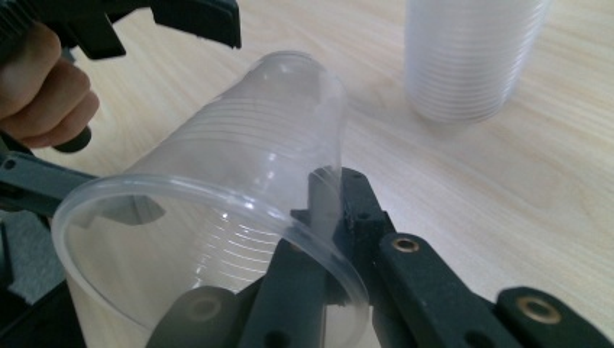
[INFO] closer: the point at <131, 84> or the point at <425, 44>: the point at <425, 44>
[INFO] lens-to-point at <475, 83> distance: 179 mm
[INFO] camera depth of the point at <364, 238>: 80 mm
